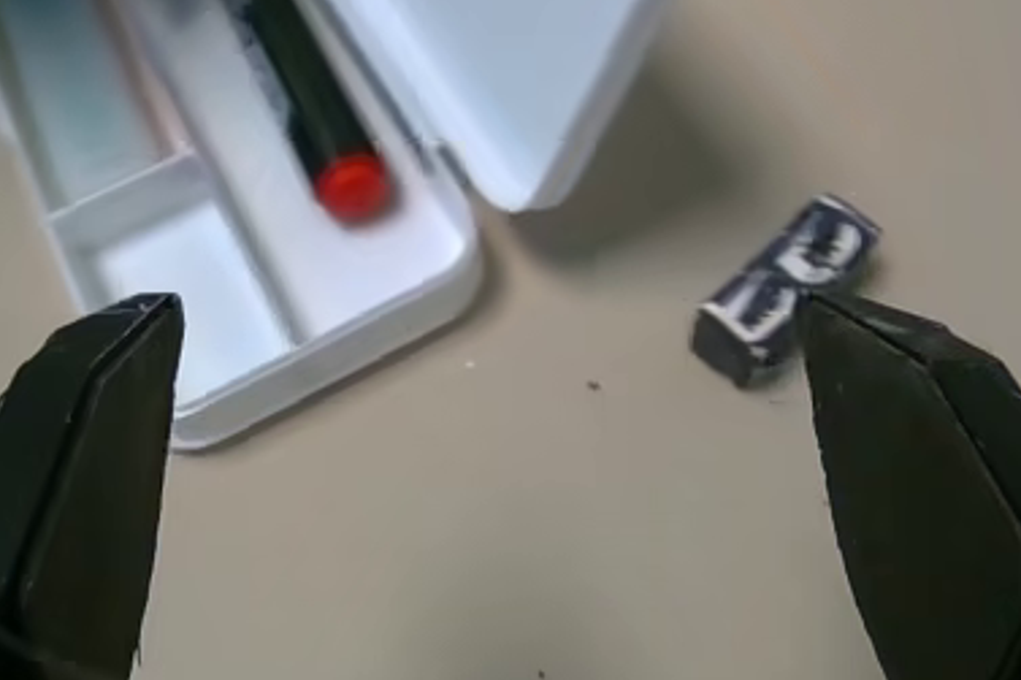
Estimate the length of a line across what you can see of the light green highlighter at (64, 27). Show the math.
True size ≈ 2.6 cm
Opposite edges: (7, 50), (100, 14)
Apparent size = √((100 - 7)² + (50 - 14)²) = 100 px
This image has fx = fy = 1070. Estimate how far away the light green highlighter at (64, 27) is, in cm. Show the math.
Depth = focal length × true size / apparent size = 1070 × 2.6 / 100 = 27.8 cm
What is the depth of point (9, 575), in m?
0.077
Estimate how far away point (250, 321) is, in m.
0.231
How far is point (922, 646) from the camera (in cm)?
9.2
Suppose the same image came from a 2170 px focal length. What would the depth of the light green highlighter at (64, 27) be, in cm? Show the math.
Depth = focal length × true size / apparent size = 2170 × 2.6 / 100 = 56.4 cm
